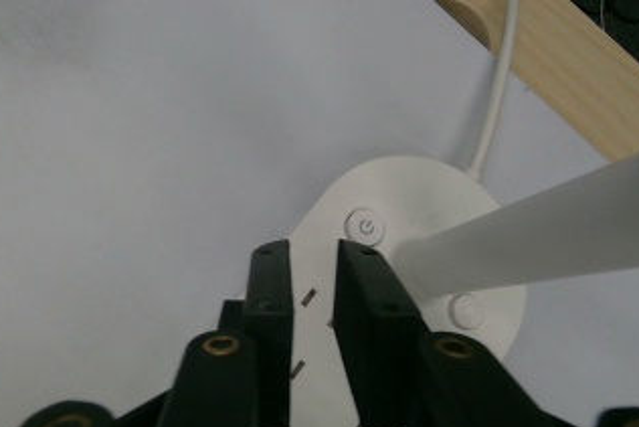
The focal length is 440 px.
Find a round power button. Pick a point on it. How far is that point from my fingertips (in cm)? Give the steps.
Where the fingertips would meet: pixel (303, 268), depth ~ 11.2 cm
Round power button: pixel (364, 223), depth ~ 18.3 cm
Ahead = object depth - fingertip depth = 18.3 - 11.2 = 7.1 cm
Right of the fingertips ~ 3.1 cm
Down from the fingertips ~ -1.4 cm
Straight-line distance = sqrt(ahead**2 + right**2 + down**2) = sqrt(7.1**2 + 3.1**2 + (-1.4)**2) = 7.9 cm
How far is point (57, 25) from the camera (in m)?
0.206
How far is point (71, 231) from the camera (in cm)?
18.9
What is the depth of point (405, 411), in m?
0.077
